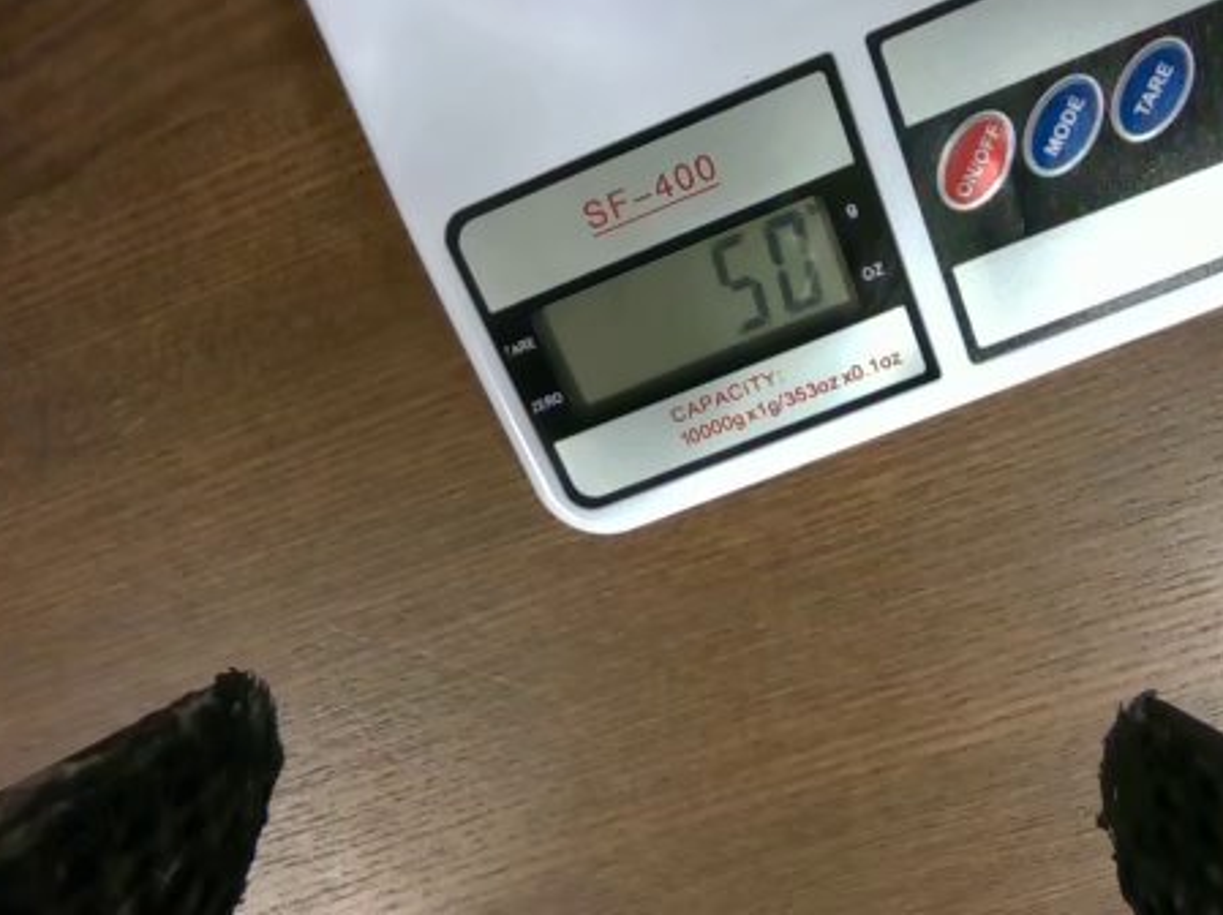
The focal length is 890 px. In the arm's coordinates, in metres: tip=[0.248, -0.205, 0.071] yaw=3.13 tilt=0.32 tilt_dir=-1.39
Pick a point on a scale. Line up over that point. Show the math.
Scale: at (818, 178)
Where the gripper would land: (727, 539)
Offset right in the picture ≈ 0.015 m
Offset up in the picture ≈ 0.067 m
Picture right, in the arm's axes = (cos(yaw), sin(yaw)) = (cos(3.13), sin(3.13)) = (-1.000, 0.012)
Picture up, in the arm's axes = (-sin(yaw), cos(yaw)) = (-0.012, -1.000)
Move = offset right × picture right + offset up × picture up = 0.015 × (-1.000, 0.012) + 0.067 × (-0.012, -1.000) = (-0.016, -0.067) m
Target = tip + move = (0.248, -0.205) + (-0.016, -0.067) = (0.232, -0.272) m
Length of the move = √((-0.016)² + (-0.067)²) = 0.069 m
Lined up before moving (within 0.02 m)? 0.069 ≥ 0.02, so no
